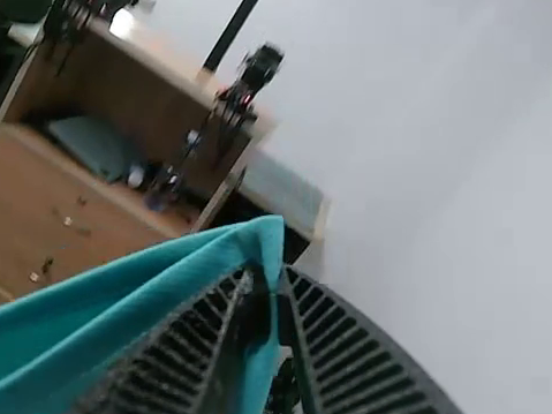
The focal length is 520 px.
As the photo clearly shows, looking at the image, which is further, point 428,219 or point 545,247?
point 428,219

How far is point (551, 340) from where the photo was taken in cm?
106.7

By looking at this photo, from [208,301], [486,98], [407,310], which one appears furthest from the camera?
[486,98]

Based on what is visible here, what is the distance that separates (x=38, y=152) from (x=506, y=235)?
1168 mm

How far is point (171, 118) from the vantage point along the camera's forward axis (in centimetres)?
137.7

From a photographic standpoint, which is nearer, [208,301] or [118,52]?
[208,301]

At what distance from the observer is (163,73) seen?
122.9cm

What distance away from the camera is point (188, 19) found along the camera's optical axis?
198.3 centimetres

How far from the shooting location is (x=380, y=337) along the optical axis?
101 mm

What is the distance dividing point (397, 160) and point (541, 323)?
3.312ft

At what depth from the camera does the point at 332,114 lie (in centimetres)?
204.7

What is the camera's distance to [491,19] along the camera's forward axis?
190.8 cm

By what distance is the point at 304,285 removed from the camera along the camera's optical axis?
124 mm

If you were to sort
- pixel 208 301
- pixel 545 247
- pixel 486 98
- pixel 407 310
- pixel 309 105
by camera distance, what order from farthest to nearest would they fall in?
pixel 309 105 → pixel 486 98 → pixel 407 310 → pixel 545 247 → pixel 208 301

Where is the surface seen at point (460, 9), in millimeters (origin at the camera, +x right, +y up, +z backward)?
(670, 715, -1918)

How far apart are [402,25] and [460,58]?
0.804ft

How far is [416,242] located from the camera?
5.526ft

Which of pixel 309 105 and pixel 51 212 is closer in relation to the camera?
pixel 51 212

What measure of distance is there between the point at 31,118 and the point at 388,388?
1.37m

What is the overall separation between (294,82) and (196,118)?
0.76 meters

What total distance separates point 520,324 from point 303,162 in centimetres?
113.2

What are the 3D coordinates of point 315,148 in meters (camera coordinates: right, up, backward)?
(0.156, 0.234, -2.087)

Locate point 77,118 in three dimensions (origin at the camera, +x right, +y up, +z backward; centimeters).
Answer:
(-51.5, 23.0, -138.1)
